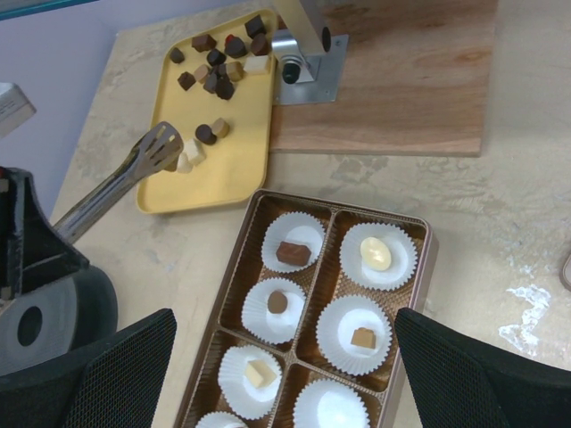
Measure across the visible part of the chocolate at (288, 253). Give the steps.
True size ≈ 3.8 cm
Endpoints: (277, 251), (309, 257)
Size in the image = √((309 − 277)² + (257 − 251)²) = 33 px
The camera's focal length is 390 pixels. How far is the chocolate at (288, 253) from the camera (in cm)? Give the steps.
Depth = focal length × true size ÷ size in the image = 390 × 3.8 ÷ 33 = 44.9 cm
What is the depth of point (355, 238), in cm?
40.5
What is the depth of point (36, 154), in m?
0.699
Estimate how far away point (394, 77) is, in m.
0.456
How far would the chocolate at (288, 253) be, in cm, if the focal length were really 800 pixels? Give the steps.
Depth = focal length × true size ÷ size in the image = 800 × 3.8 ÷ 33 = 92.1 cm
